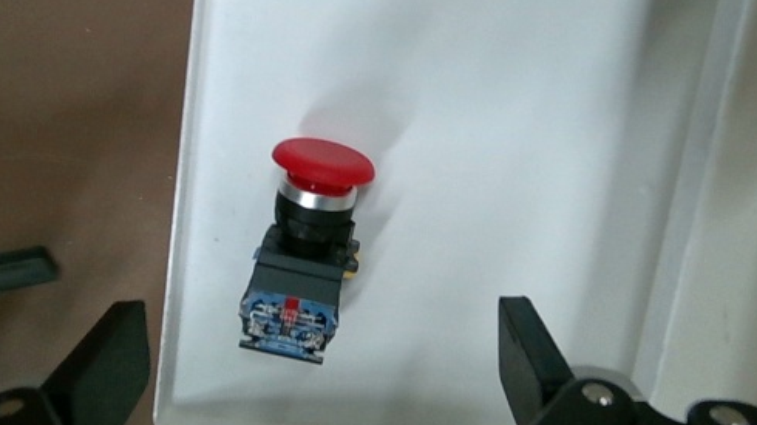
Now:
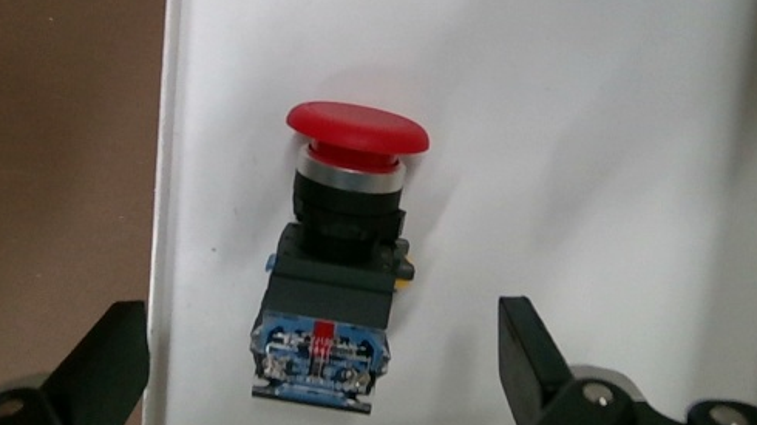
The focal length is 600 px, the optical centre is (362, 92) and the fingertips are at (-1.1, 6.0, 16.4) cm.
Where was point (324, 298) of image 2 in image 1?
[293, 281]
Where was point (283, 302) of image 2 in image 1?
[264, 282]
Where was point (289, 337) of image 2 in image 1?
[267, 307]
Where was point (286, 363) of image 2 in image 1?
[264, 325]
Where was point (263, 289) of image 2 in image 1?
[250, 272]
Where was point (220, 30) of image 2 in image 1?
[228, 78]
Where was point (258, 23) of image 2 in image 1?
[257, 75]
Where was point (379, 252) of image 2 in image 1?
[335, 251]
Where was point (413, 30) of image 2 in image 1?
[372, 85]
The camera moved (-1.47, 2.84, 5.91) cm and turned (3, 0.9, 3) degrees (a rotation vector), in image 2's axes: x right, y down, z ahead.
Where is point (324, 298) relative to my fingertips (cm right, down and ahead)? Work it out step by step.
Match in image 1: (293, 281)
Lens distortion: small
With the camera's turn undone = (293, 281) rotated by (-3, -0.9, -3) degrees = (293, 320)
Parallax in x = 293 - 324 = -31 px
Pixels from centre = 293 - 362 = -69 px
Depth = (focal length * move right - pixels from centre * move ahead) / parallax = (600 * (-1.47) - (-69) * 5.91) / (-31) = (-882 - (-407.79)) / (-31) = -474.21 / (-31) = 15.3 cm
Right of the camera = (x - centre x) * depth / focal length = (324 - 362) * 15.3 / 600 = -1.0 cm
Down from the camera = (y - centre y) * depth / focal length = (298 - 92) * 15.3 / 600 = 5.3 cm
Offset = (right, down, depth) - fingertips = (-1.0, 5.3, 15.3) - (-1.1, 6.0, 16.4) = (0.1, -0.7, -1.1) cm
Would closing now pinch that exact spot? yes
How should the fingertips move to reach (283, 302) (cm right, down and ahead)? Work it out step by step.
Match in image 1: (264, 282)
Lens distortion: small
With the camera's turn undone = (264, 282) rotated by (-3, -0.9, -3) degrees = (264, 323)
Parallax in y = 323 - 302 = 21 px
Pixels from centre = 323 - 92 = 231 px
Depth = (focal length * move down - pixels from centre * move ahead) / parallax = (600 * 2.84 - 231 * 5.91) / 21 = (1704 - 1365.21) / 21 = 338.79 / 21 = 16.1 cm
Right of the camera = (x - centre x) * depth / focal length = (283 - 362) * 16.1 / 600 = -2.1 cm
Down from the camera = (y - centre y) * depth / focal length = (302 - 92) * 16.1 / 600 = 5.6 cm
Offset = (right, down, depth) - fingertips = (-2.1, 5.6, 16.1) - (-1.1, 6.0, 16.4) = (-1.0, -0.4, -0.3) cm
Would closing now pinch that exact spot? yes
